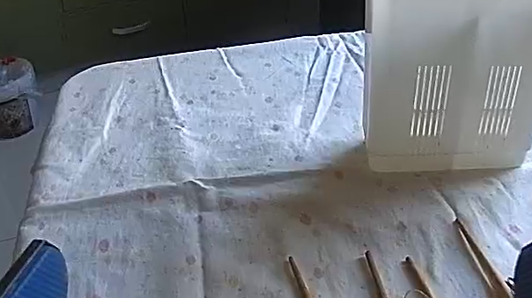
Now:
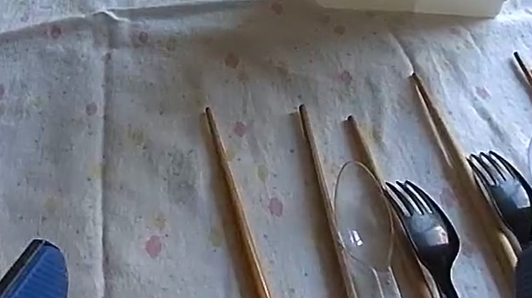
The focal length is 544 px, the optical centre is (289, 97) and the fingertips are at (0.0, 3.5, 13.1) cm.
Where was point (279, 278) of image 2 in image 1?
out of view
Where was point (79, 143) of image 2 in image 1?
[183, 287]
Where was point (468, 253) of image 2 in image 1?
out of view
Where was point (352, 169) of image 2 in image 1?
[413, 296]
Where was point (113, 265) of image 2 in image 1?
out of view
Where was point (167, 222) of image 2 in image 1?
out of view
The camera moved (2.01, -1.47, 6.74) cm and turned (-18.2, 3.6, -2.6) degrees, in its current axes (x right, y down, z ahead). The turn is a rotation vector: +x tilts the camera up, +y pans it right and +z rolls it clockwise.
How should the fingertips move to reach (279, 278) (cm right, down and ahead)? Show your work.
Match in image 1: out of view, so can't triangulate
Depth ≈ 23.3 cm
Right of the camera ≈ -0.4 cm
Down from the camera ≈ 8.1 cm
Offset = (right, down, depth) − fingertips = (-0.4, 8.1, 23.3) − (0.0, 3.5, 13.1) = (-0.4, 4.6, 10.2) cm
Would the fingertips close on that exact spot? no
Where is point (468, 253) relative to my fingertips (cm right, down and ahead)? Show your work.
Match in image 1: out of view, so can't triangulate
Depth ≈ 24.4 cm
Right of the camera ≈ 8.6 cm
Down from the camera ≈ 7.5 cm
Offset = (right, down, depth) − fingertips = (8.6, 7.5, 24.4) − (0.0, 3.5, 13.1) = (8.6, 4.0, 11.3) cm
Would the fingertips close on that exact spot? no
